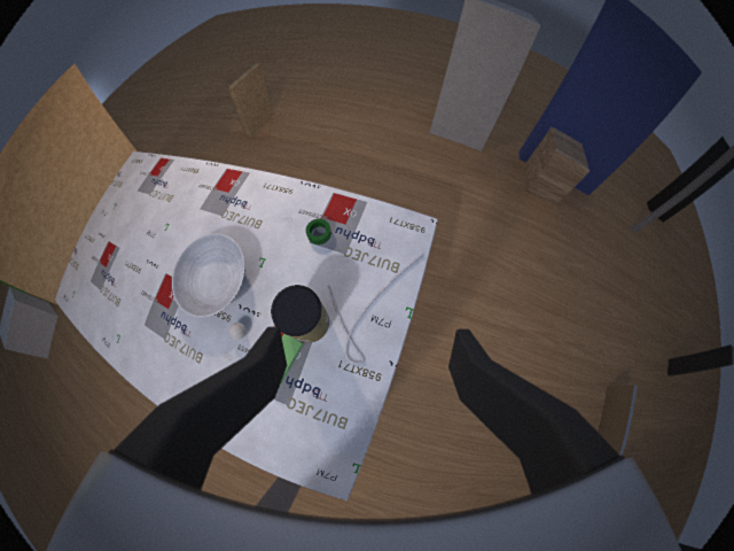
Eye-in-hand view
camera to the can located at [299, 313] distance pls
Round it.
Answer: around 36 centimetres
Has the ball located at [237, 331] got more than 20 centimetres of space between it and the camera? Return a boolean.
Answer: true
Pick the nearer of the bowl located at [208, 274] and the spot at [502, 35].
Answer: the bowl located at [208, 274]
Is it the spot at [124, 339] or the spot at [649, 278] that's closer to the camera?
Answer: the spot at [124, 339]
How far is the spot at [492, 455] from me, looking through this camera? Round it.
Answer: around 93 centimetres
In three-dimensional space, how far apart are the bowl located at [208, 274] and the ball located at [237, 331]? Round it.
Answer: around 15 centimetres
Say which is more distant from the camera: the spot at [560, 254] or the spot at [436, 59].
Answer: the spot at [436, 59]
